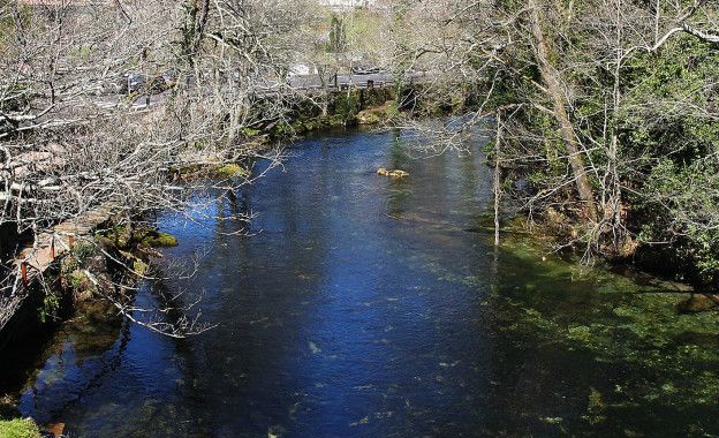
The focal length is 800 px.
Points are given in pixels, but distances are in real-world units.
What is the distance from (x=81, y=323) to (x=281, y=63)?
15.2 m

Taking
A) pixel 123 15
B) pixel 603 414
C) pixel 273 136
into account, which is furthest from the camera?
pixel 273 136

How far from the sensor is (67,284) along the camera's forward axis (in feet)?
56.9

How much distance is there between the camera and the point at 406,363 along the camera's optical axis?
48.9 feet

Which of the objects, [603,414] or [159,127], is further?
[159,127]

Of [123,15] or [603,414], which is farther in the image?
[123,15]

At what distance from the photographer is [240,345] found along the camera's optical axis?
619 inches

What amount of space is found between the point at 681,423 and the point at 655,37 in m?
8.17

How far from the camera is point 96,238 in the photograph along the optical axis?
17.0 meters

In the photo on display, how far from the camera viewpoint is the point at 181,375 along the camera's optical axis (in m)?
14.6

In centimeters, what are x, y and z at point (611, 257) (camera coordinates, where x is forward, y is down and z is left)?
(2017, 97, -627)

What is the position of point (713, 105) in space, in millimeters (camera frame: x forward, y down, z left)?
(16748, -2334, -7290)

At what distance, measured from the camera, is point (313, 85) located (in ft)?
138

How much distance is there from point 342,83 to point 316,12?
14.4 ft

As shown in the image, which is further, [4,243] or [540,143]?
[540,143]

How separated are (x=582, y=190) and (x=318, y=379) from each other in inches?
394

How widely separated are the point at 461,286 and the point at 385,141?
63.1ft

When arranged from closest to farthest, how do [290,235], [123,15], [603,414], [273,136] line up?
[603,414]
[123,15]
[290,235]
[273,136]

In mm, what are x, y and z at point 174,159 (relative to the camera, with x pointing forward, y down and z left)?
(14967, -1108, 3466)

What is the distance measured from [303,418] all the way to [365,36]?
1722 inches

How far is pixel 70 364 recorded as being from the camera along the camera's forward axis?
1507cm

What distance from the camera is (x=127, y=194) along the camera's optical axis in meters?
12.4

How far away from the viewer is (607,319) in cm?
1668
